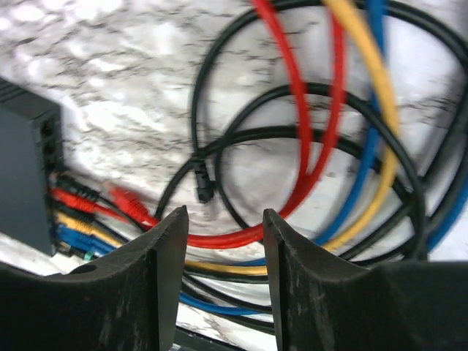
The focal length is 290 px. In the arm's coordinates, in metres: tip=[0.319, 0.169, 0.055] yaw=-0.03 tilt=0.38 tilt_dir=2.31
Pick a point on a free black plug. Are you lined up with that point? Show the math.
Free black plug: pixel (205, 186)
Going straight down, the gripper lands at: (244, 173)
Gap right in the image: about -0.019 m
Gap up in the image: about -0.002 m
Image right, in the arm's axes = (cos(yaw), sin(yaw)) = (cos(-0.03), sin(-0.03)) = (1.000, -0.030)
Image up, in the arm's axes = (-sin(yaw), cos(yaw)) = (0.030, 1.000)
Move = gap right * image right + gap up * image up = -0.019 * (1.000, -0.030) + (-0.002) * (0.030, 1.000) = (-0.019, -0.001) m
Target = tip + move = (0.319, 0.169) + (-0.019, -0.001) = (0.300, 0.168) m
Distance to move = sqrt((-0.019)^2 + (-0.001)^2) = 0.019 m
Lined up (within 0.02 m)? 0.019 < 0.02, so yes
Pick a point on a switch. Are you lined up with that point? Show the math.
Switch: pixel (25, 176)
Going straight down, the gripper lands at: (244, 173)
Gap right in the image: about -0.155 m
Gap up in the image: about -0.011 m
Image right, in the arm's axes = (cos(yaw), sin(yaw)) = (cos(-0.03), sin(-0.03)) = (1.000, -0.030)
Image up, in the arm's axes = (-sin(yaw), cos(yaw)) = (0.030, 1.000)
Move = gap right * image right + gap up * image up = -0.155 * (1.000, -0.030) + (-0.011) * (0.030, 1.000) = (-0.155, -0.006) m
Target = tip + move = (0.319, 0.169) + (-0.155, -0.006) = (0.164, 0.163) m
Distance to move = sqrt((-0.155)^2 + (-0.006)^2) = 0.155 m
Lined up (within 0.02 m)? 0.155 >= 0.02, so no
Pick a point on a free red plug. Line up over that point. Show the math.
Free red plug: pixel (132, 205)
Going straight down, the gripper lands at: (244, 173)
Gap right in the image: about -0.081 m
Gap up in the image: about -0.033 m
Image right, in the arm's axes = (cos(yaw), sin(yaw)) = (cos(-0.03), sin(-0.03)) = (1.000, -0.030)
Image up, in the arm's axes = (-sin(yaw), cos(yaw)) = (0.030, 1.000)
Move = gap right * image right + gap up * image up = -0.081 * (1.000, -0.030) + (-0.033) * (0.030, 1.000) = (-0.082, -0.031) m
Target = tip + move = (0.319, 0.169) + (-0.082, -0.031) = (0.237, 0.138) m
Distance to move = sqrt((-0.082)^2 + (-0.031)^2) = 0.088 m
Lined up before moving (within 0.02 m)? 0.088 >= 0.02, so no
